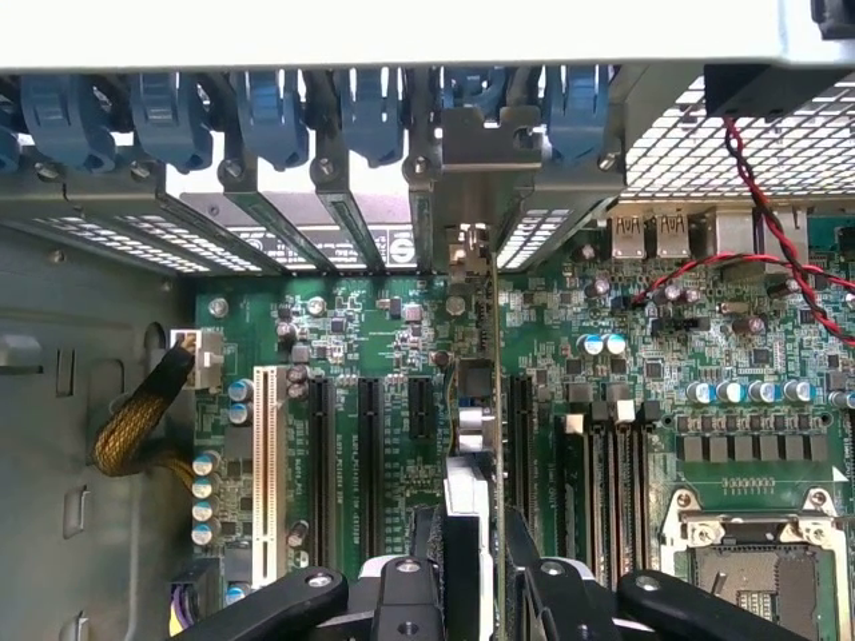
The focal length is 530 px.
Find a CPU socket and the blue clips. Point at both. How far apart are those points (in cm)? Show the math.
CPU socket: pixel (748, 569), depth ≈ 21.3 cm
Blue clips: pixel (374, 107), depth ≈ 10.1 cm
Gap in the image plane ≈ 20.1 cm
Depth gap = 21.3 - 10.1 = 11.2 cm
Distance = sqrt(gap in the image plane^2 + depth gap^2) = sqrt(20.1^2 + 11.2^2) = 23.0 cm
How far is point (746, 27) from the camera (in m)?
0.073
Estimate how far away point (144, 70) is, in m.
0.075
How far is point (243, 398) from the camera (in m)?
0.215
